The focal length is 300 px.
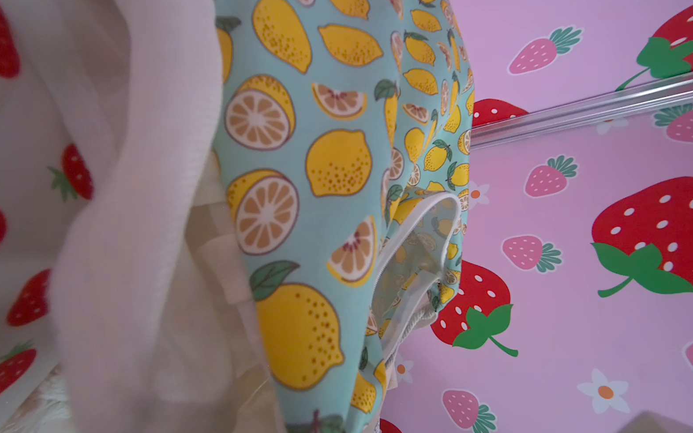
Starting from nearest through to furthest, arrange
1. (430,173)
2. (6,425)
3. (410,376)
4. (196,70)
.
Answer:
1. (196,70)
2. (6,425)
3. (430,173)
4. (410,376)

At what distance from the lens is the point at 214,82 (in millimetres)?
73

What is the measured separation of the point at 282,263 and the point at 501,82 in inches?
24.24

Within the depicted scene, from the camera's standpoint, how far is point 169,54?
6.8cm

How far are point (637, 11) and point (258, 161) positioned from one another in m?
0.598

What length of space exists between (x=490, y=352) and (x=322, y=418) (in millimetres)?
607

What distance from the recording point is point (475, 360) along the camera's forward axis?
583 mm

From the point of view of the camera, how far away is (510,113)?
63.8 centimetres

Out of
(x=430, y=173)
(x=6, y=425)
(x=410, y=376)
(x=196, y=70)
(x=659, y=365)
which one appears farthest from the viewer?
(x=410, y=376)

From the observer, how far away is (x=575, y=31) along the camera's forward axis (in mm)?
476

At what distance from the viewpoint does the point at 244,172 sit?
0.083 meters

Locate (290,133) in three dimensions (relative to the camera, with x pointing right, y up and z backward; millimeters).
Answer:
(-17, 23, -90)

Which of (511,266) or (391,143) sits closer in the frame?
(391,143)

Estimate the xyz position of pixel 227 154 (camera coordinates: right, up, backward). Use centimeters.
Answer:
(-3.4, 1.6, -8.3)

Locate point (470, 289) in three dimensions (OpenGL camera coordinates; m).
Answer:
(0.252, -0.142, -0.623)

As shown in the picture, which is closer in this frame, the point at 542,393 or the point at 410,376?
the point at 542,393

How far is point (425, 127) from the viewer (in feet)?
0.534

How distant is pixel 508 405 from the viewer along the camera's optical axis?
0.542m

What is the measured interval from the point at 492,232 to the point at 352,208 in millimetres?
620

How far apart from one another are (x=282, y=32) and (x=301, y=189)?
50 millimetres

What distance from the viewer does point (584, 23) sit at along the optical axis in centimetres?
46.5

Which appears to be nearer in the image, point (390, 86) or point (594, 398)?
point (390, 86)
